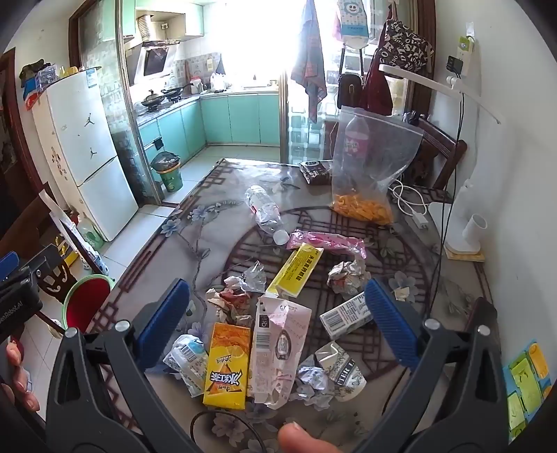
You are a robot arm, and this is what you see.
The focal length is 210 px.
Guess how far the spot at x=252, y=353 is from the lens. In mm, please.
254 mm, roughly.
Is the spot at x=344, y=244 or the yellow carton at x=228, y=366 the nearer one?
The yellow carton at x=228, y=366 is closer to the camera.
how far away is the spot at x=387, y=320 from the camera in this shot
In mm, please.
Depth: 80 mm.
